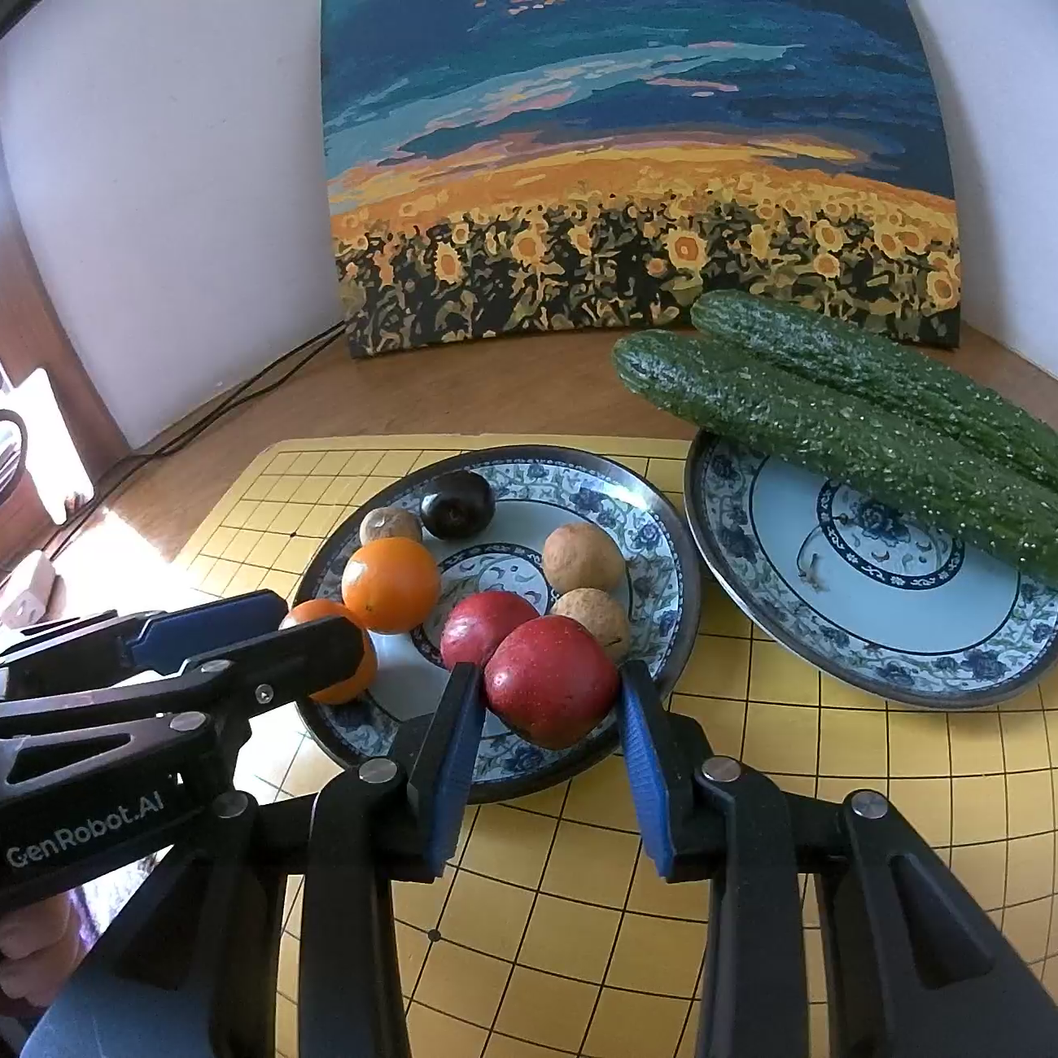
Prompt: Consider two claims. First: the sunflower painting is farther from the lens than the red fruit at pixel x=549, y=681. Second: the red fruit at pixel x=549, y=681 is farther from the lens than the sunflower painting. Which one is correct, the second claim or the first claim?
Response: the first claim

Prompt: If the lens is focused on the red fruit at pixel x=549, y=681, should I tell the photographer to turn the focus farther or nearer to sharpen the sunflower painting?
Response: farther

